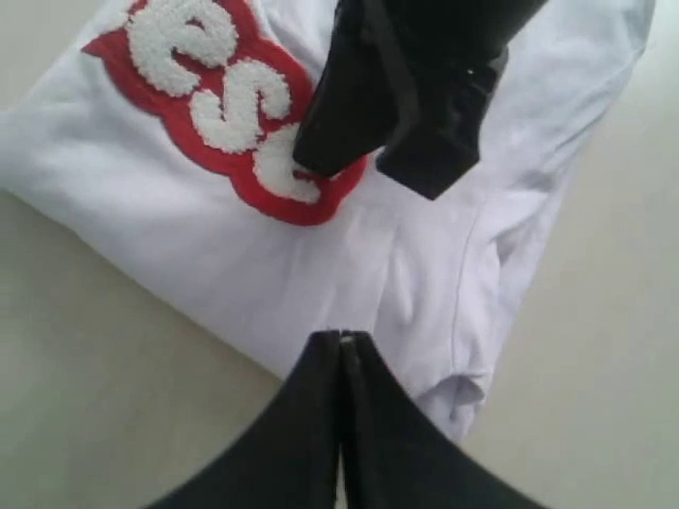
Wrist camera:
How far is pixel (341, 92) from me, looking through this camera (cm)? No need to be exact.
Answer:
19cm
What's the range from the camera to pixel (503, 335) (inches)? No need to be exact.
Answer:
9in
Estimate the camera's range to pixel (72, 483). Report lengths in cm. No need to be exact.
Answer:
21cm
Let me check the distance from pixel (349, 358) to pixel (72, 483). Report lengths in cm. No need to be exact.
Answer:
17cm
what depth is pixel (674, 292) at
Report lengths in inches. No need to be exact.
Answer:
10in
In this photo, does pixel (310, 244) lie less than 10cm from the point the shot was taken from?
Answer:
no
